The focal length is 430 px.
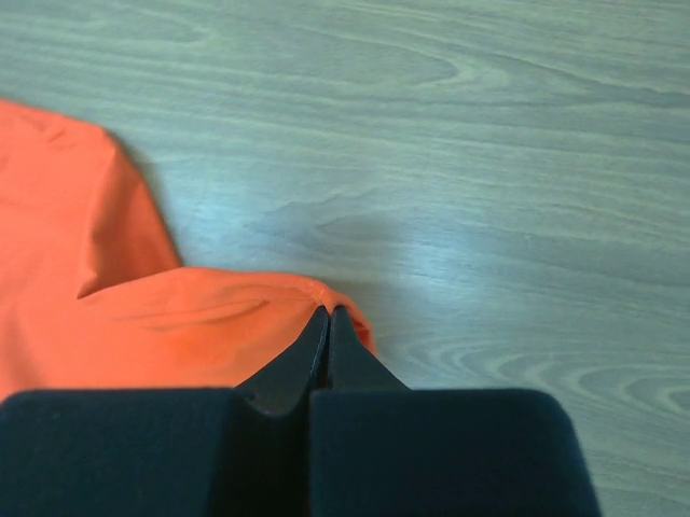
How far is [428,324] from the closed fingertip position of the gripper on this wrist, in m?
0.107

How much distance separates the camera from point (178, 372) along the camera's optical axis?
9.74 inches

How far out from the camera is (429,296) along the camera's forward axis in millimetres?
242

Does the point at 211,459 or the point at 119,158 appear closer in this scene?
the point at 211,459

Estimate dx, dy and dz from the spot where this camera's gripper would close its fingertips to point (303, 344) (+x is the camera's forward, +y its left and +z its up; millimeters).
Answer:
(-40, 6, -2)

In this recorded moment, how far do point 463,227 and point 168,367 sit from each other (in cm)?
18.8

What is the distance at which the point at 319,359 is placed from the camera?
0.099m

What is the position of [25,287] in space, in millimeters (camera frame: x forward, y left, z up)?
(253, 193, -15)

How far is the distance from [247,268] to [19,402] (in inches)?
8.53

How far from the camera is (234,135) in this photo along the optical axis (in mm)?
249

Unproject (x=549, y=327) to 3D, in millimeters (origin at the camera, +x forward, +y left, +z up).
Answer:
(238, -113, -37)

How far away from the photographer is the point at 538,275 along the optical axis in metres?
0.238

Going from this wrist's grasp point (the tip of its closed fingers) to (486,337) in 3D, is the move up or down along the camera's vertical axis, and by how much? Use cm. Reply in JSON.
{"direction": "down", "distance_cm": 2.4}

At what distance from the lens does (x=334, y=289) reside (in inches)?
9.66

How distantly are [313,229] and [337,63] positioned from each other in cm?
9.8

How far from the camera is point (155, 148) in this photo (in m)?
0.251

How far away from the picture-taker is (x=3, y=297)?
255 millimetres

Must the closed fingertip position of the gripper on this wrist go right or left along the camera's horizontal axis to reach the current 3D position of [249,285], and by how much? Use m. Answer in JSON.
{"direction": "left", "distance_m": 0.048}

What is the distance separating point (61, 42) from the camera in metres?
0.255

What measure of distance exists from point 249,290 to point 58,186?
133mm

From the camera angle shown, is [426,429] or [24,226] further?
[24,226]

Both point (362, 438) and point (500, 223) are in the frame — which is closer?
point (362, 438)

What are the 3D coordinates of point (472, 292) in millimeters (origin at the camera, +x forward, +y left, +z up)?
(241, -71, -17)

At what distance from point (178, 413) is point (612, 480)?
0.282 m

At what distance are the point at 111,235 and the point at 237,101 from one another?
0.348ft
